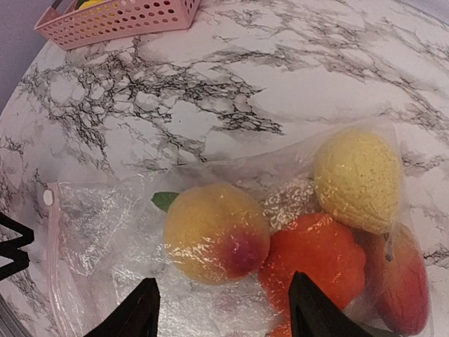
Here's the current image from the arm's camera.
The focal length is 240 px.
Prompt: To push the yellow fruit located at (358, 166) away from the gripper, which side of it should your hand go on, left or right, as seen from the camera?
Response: Left.

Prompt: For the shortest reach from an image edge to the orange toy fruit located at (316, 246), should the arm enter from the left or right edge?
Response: Right.

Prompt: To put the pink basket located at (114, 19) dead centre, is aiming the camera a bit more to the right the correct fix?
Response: No.

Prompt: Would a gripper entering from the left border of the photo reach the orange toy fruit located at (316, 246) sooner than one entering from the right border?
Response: No.

